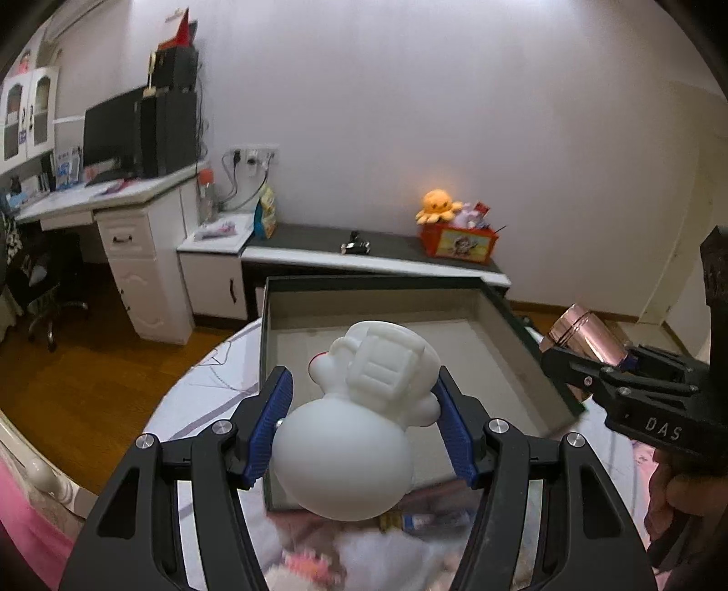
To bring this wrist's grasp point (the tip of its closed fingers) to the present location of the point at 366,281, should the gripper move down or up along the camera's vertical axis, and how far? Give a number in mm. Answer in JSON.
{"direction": "up", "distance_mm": 55}

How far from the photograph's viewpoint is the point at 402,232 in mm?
1396

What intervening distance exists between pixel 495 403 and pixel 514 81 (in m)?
1.483

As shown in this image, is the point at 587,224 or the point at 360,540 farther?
the point at 587,224

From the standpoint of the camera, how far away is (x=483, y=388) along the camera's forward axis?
0.891 ft

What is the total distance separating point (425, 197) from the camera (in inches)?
46.71

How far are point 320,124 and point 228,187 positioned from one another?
53.8 cm

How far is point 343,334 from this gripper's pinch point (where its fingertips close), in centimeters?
18.7

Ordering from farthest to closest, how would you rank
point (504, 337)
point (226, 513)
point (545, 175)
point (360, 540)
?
point (545, 175) → point (504, 337) → point (360, 540) → point (226, 513)

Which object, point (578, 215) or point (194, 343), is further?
point (578, 215)

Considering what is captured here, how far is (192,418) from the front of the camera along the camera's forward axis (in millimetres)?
201

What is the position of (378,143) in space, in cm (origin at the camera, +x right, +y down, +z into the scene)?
(9.4, -70.6, 113.6)

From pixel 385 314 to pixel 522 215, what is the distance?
1.410m

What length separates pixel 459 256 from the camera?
1240 mm

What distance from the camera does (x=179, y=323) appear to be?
1087 millimetres

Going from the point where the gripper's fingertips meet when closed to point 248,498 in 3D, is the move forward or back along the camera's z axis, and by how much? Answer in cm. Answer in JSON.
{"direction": "forward", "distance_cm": 2.8}

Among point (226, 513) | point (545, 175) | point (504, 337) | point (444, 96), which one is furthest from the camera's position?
point (545, 175)

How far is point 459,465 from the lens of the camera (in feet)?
0.242

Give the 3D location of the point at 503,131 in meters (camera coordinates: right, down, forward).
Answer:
(0.719, -0.832, 1.069)

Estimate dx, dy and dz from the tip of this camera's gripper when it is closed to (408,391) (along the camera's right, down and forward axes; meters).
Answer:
(0.018, -0.002, -0.036)

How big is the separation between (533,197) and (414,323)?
1424 mm

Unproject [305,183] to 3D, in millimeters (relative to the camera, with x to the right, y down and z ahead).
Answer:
(-250, -549, 1237)

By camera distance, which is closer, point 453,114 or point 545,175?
point 453,114

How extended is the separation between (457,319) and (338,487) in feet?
1.061

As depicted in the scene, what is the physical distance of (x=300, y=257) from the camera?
1.081 meters

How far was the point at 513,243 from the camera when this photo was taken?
56.33 inches

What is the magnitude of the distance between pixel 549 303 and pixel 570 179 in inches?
35.78
